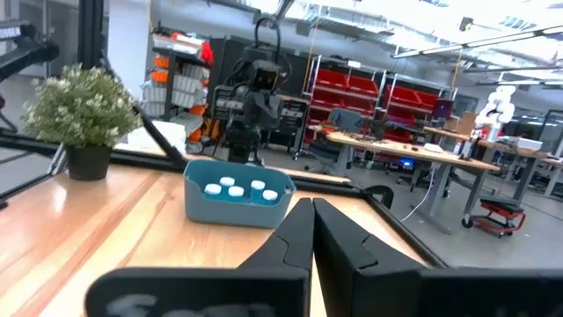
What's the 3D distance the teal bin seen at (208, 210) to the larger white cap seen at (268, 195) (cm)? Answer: 11.2
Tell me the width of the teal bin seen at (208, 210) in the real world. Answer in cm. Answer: 18.3
